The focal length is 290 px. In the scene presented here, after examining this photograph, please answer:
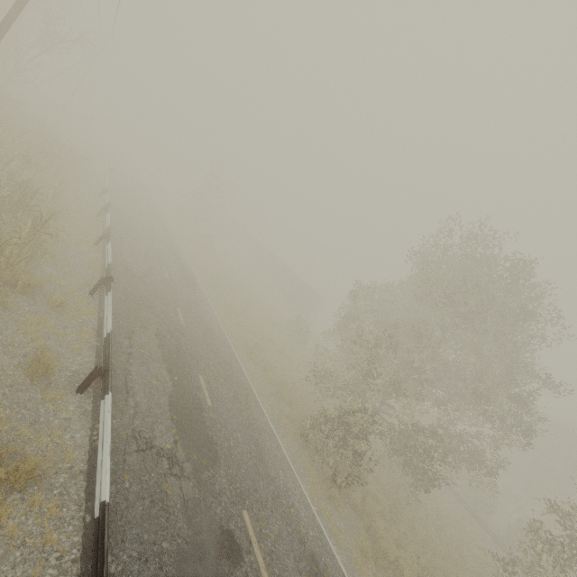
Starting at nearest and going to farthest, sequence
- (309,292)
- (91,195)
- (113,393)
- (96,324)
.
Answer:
(113,393) → (96,324) → (91,195) → (309,292)

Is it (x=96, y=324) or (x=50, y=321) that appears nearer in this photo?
(x=50, y=321)

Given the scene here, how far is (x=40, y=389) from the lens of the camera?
6.60m

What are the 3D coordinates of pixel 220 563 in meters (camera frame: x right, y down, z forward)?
(-1.43, 5.78, 6.07)

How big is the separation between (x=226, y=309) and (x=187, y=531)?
17.2 m

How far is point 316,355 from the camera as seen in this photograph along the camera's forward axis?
1056 inches

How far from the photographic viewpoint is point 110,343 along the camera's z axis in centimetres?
809

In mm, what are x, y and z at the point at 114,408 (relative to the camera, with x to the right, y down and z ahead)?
(-4458, 3091, 7410)

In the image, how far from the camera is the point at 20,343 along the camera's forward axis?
717 centimetres

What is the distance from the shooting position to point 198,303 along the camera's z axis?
18.4 meters

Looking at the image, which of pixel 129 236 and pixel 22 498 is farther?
pixel 129 236

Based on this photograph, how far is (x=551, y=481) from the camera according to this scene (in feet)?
110

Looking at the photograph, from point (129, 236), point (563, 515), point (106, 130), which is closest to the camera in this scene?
point (563, 515)

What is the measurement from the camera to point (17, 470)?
188 inches

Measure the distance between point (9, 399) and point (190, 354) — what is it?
6.50m

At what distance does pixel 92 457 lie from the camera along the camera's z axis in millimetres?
6113

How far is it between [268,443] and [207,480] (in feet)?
13.0

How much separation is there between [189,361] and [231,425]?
3.12 metres

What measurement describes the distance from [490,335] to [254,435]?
14.1 meters

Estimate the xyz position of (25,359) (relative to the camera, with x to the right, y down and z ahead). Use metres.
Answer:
(-6.32, 1.70, 6.94)

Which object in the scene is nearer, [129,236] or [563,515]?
[563,515]
